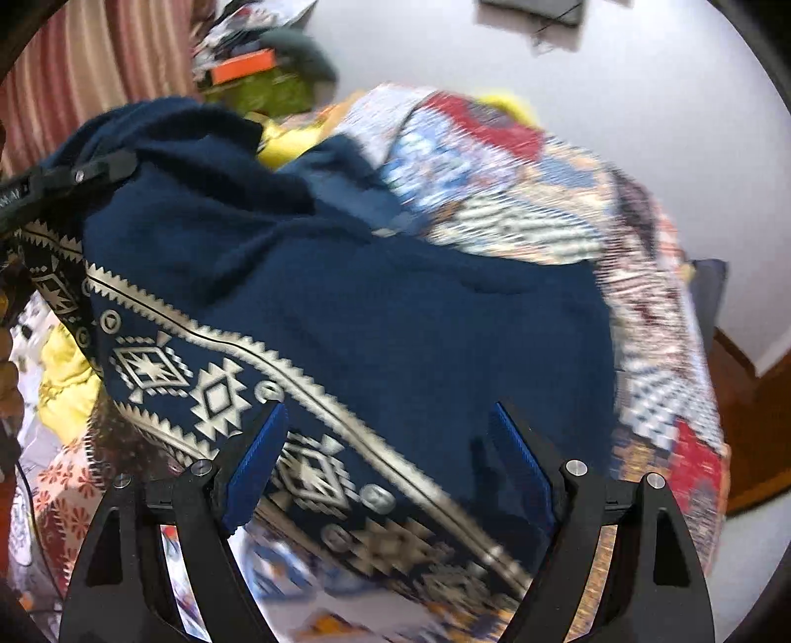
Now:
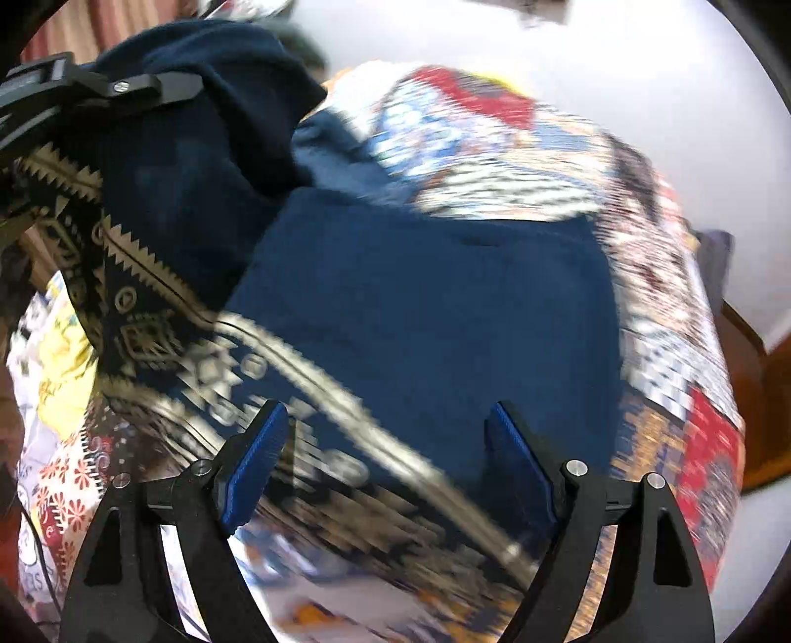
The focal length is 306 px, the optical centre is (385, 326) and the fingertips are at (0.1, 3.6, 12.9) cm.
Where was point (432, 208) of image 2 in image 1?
[442, 244]
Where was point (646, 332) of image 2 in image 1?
[638, 371]
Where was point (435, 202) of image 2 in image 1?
[444, 238]
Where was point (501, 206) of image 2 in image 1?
[507, 245]
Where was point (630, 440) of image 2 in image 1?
[617, 470]
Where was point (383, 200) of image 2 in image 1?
[392, 231]
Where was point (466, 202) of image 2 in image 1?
[474, 238]
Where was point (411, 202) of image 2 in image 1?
[421, 235]
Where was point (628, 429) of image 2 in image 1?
[616, 460]
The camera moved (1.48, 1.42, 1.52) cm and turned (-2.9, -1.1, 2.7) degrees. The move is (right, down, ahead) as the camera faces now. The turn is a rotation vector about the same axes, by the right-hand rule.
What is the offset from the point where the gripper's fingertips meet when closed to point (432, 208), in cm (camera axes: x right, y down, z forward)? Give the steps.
Same point in image 1: (442, 244)
Lens distortion: too large to triangulate
Depth ≈ 29.9 cm
Right of the camera ≈ 4.9 cm
Down from the camera ≈ -12.2 cm
From the fingertips = (right, down, depth) - fingertips = (4.9, -12.2, 29.9) - (0.1, 3.6, 12.9) = (4.8, -15.8, 17.0) cm
Between the fingers? no
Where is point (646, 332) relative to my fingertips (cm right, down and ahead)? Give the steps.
Same point in image 1: (638, 371)
Lens distortion: too large to triangulate
Depth ≈ 19.1 cm
Right of the camera ≈ 22.3 cm
Down from the camera ≈ 0.5 cm
From the fingertips = (right, down, depth) - fingertips = (22.3, 0.5, 19.1) - (0.1, 3.6, 12.9) = (22.2, -3.1, 6.2) cm
Between the fingers? no
